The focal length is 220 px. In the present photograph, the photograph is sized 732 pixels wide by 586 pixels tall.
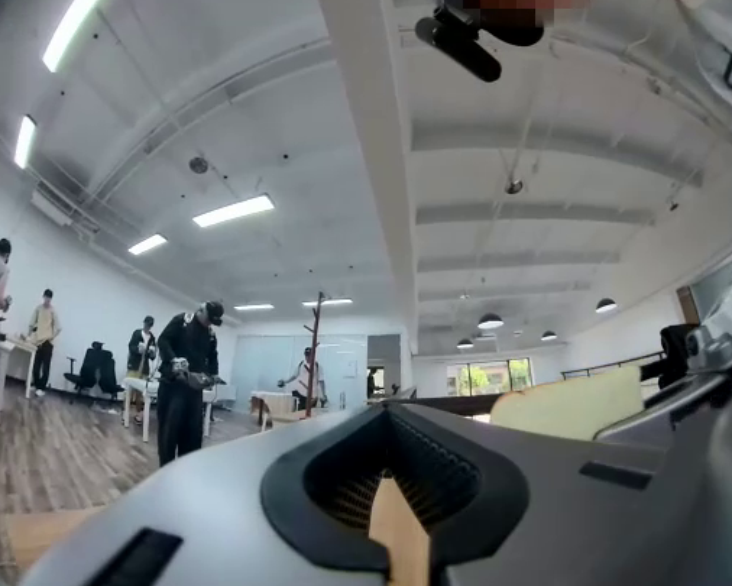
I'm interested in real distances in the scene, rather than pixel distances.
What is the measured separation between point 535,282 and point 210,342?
6.819 meters

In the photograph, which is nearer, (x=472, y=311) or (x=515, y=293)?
(x=515, y=293)

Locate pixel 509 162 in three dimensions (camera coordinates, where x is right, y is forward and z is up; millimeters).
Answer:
(1933, 2383, 1819)

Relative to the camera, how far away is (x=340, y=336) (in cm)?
567.3

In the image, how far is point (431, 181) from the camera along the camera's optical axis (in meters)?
2.902

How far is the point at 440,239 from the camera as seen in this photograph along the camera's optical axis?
396.9cm

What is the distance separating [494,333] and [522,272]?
7.530ft

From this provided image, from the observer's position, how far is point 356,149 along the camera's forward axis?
8.086ft

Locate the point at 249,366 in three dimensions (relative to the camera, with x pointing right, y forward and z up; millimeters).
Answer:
(-3269, 5575, -2026)

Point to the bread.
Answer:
[573, 404]

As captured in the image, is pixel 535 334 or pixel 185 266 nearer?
pixel 185 266

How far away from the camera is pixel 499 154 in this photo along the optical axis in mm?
2299

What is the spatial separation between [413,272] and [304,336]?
4.392m

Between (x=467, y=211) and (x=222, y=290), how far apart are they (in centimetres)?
646.4

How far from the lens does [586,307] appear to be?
16.314ft

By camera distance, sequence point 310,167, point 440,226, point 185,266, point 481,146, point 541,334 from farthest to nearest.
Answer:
point 541,334 → point 185,266 → point 440,226 → point 310,167 → point 481,146

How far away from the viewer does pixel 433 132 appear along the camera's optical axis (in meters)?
2.181

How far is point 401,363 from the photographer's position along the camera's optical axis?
528.3cm
